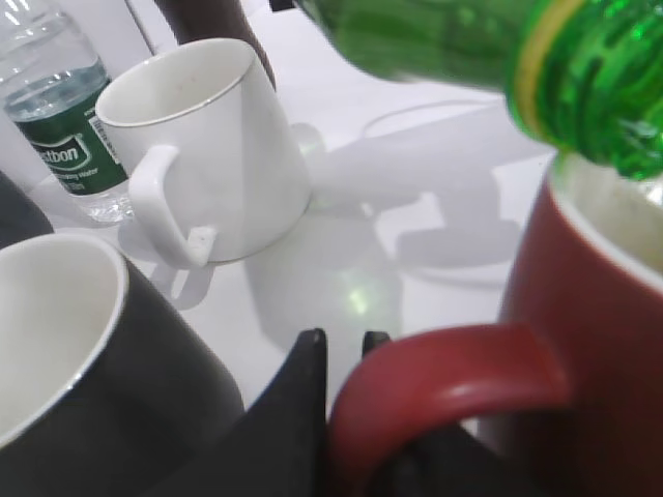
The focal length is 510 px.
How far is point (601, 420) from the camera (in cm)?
6.6
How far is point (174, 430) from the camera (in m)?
0.153
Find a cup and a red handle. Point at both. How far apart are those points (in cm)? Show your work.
Cup: pixel (194, 121), depth ≈ 22.2 cm
Red handle: pixel (425, 382), depth ≈ 6.8 cm
Gap in the image plane ≈ 9.9 cm
Depth gap = 22.2 - 6.8 = 15.4 cm
Straight-line distance = sqrt(gap in the image plane^2 + depth gap^2) = sqrt(9.9^2 + 15.4^2) = 18.3 cm
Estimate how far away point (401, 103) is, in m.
0.345
